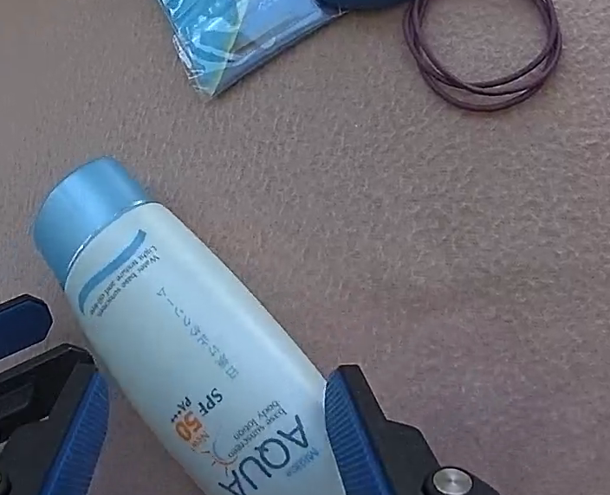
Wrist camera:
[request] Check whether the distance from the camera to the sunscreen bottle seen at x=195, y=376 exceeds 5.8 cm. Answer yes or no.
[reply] Yes
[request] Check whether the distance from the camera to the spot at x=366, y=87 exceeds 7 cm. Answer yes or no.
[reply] Yes
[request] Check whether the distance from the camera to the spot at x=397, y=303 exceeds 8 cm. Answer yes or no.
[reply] Yes
